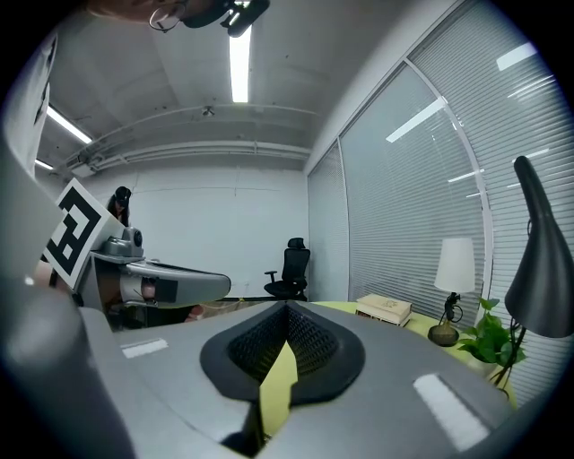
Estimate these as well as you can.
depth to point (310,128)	2.2 m
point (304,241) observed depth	2.5 m
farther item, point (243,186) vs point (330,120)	point (243,186)
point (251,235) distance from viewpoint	2.4 m
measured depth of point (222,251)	2.3 m
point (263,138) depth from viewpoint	2.4 m
